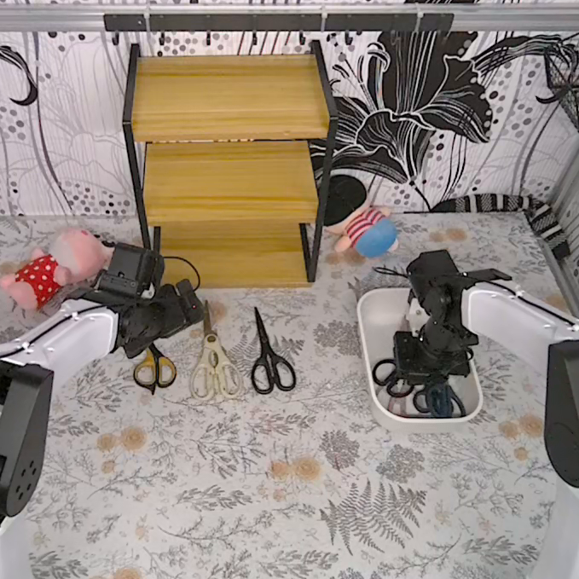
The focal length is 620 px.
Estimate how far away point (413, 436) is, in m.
0.941
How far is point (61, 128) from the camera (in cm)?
111.6
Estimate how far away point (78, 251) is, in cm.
109.1
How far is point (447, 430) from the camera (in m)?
0.950
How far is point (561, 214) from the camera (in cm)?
123.3
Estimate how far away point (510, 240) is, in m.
1.209
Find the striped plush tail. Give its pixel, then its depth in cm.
(540, 212), 123.4 cm
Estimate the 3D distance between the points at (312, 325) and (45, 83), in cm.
61.1
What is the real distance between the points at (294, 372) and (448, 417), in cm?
24.1
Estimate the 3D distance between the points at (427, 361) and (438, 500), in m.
0.200
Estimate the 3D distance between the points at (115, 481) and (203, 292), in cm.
36.6
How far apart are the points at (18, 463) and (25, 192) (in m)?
0.808
